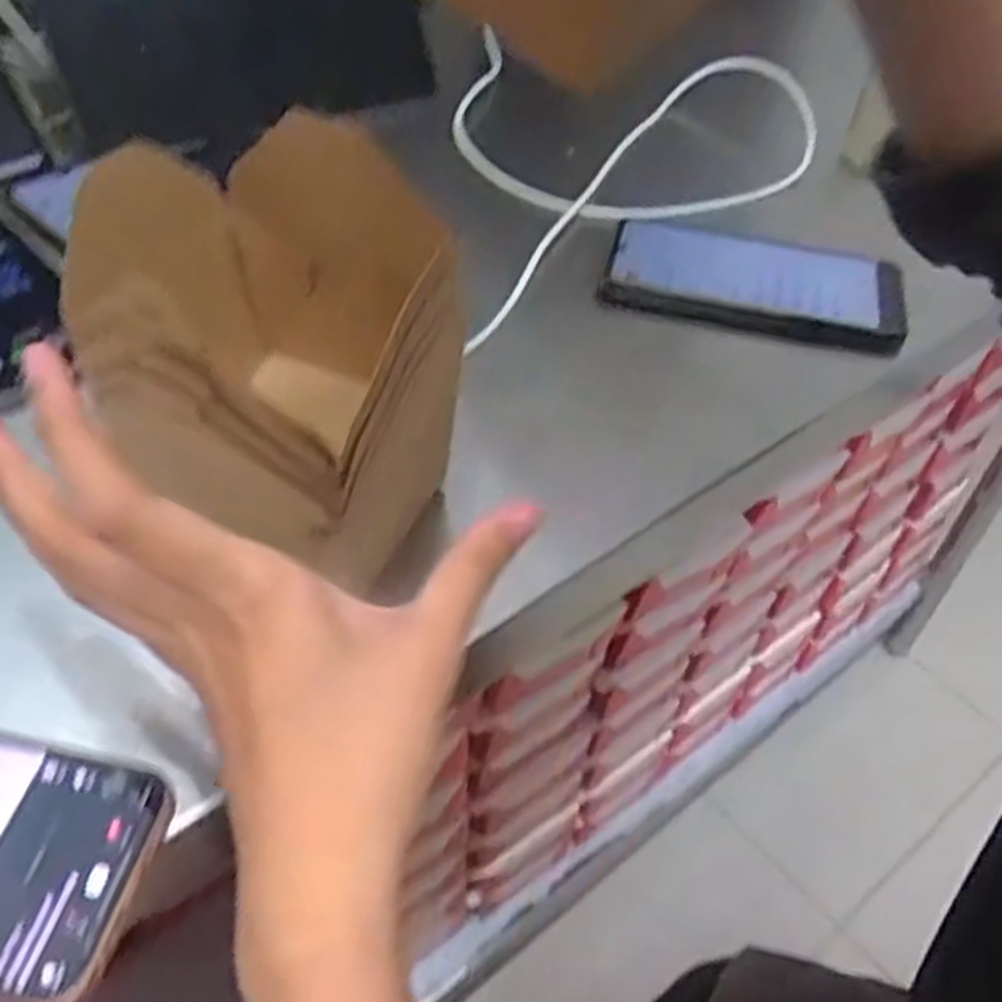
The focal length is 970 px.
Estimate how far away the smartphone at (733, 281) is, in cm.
56.3
